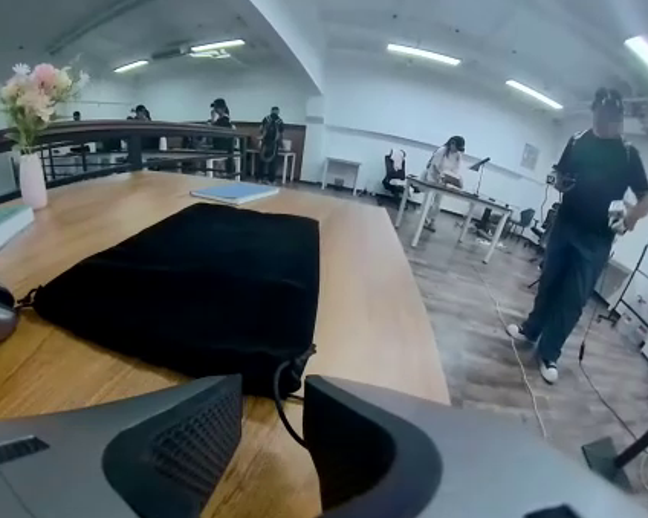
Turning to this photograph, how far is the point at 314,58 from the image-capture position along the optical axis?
313.1cm

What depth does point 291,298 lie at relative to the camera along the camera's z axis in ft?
0.642

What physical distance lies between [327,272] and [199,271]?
0.481 ft

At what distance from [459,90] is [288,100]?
11.782ft

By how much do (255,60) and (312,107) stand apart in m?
1.718

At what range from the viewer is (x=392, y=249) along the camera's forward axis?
39.8cm

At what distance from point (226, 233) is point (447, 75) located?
5811mm

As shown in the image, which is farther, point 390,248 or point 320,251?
point 390,248

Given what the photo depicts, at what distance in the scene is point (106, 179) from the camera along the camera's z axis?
56.2 cm

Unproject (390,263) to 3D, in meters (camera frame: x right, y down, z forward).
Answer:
(0.098, 0.007, 0.342)

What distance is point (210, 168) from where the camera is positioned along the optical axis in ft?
7.071

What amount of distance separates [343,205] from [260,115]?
5242 mm

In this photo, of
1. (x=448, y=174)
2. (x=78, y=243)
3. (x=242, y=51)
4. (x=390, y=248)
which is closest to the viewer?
(x=78, y=243)

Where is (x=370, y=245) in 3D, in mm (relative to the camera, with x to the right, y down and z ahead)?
(80, -23, 397)

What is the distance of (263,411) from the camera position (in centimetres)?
11.4

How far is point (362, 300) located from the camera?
240mm

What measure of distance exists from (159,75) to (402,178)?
21.389 ft

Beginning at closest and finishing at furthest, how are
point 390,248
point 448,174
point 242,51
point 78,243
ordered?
point 78,243
point 390,248
point 448,174
point 242,51

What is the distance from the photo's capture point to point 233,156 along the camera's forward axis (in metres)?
1.861

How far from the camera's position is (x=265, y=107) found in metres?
4.531

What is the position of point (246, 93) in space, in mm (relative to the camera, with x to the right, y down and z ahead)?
(-1593, -3795, 4395)

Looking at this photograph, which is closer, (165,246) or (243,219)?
(165,246)

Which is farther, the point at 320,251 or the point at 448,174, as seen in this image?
the point at 448,174
